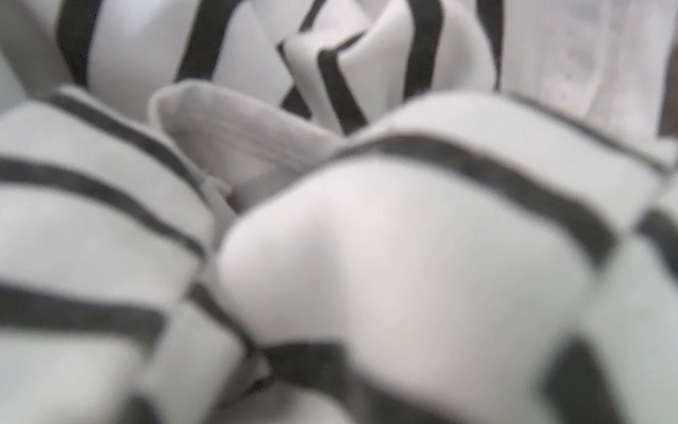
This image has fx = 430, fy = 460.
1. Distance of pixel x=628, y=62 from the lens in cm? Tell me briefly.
Roughly 6.6 centimeters from the viewpoint.
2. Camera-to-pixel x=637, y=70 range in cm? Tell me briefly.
Roughly 6.6 centimeters from the viewpoint.
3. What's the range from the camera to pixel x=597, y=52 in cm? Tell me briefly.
About 6.9 centimeters from the camera.
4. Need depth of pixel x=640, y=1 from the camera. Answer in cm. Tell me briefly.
Roughly 6.5 centimeters from the viewpoint.
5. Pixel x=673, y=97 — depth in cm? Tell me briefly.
Pixel x=673, y=97 sits about 6.3 centimeters away.
